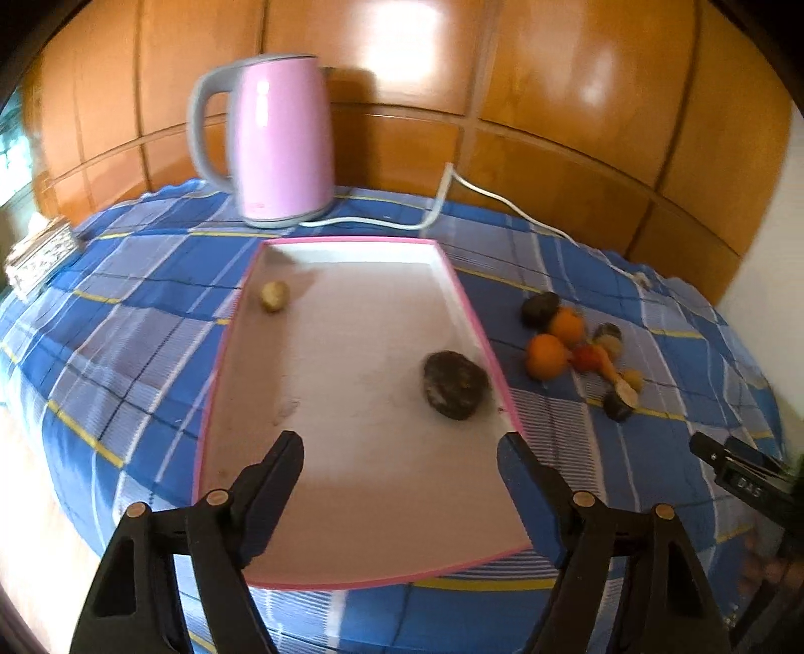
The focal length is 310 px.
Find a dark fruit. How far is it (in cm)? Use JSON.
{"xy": [455, 385], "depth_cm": 19.3}
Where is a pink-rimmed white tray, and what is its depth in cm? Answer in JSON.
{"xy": [352, 483], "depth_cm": 16.8}
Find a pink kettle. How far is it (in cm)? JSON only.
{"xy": [282, 146], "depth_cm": 29.3}
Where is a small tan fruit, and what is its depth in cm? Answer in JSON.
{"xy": [274, 296], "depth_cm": 24.2}
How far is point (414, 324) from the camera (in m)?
0.263
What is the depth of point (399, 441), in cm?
19.0
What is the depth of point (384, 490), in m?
0.167
